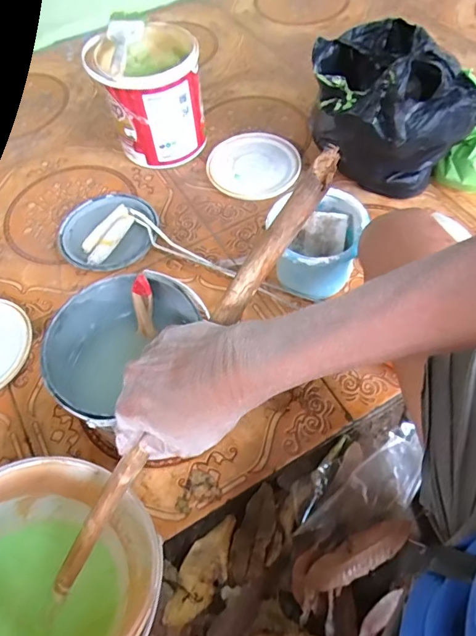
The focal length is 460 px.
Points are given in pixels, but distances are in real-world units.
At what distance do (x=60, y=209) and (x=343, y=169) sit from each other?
1.791 ft

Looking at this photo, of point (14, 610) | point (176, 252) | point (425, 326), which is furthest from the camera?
point (176, 252)

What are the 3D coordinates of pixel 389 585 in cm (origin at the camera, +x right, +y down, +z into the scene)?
(18.0, 31.9, 54.3)

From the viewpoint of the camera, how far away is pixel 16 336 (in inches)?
28.37

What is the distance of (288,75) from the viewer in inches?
42.33

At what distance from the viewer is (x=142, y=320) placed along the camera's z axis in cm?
57.1

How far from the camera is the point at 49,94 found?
1.10m

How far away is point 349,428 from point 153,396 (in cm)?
43.1

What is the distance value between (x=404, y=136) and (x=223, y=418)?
0.62 meters

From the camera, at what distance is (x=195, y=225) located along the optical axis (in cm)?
83.5

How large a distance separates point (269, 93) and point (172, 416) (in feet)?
3.14

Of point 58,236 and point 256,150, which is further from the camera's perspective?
point 256,150

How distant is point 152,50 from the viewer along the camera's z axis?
2.932ft

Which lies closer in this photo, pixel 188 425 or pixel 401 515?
pixel 188 425

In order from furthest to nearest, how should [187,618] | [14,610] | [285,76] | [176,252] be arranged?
[285,76]
[176,252]
[187,618]
[14,610]

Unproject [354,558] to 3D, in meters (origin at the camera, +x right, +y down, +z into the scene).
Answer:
(0.142, 0.294, 0.558)

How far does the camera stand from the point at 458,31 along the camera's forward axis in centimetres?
109.4

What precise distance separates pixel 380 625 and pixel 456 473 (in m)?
0.26

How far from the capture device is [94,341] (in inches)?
23.61

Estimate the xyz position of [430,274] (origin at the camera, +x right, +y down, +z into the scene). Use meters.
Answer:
(0.106, -0.024, 0.252)

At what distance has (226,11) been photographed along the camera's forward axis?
1250 mm

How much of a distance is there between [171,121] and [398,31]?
0.41 m

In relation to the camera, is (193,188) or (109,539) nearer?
(109,539)
